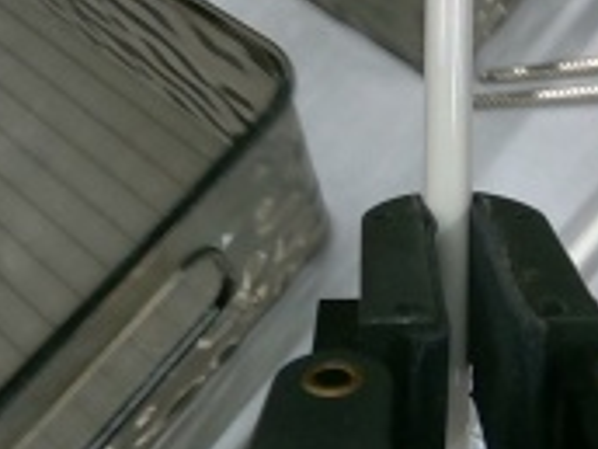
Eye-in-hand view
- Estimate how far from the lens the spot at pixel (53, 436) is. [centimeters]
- around 14.6 cm
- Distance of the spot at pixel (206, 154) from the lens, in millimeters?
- around 222 mm
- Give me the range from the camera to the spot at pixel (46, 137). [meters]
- around 0.234 m
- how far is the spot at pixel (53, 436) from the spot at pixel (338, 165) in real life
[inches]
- around 4.2 in
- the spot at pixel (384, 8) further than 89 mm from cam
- yep
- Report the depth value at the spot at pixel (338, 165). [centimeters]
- around 21.5 cm
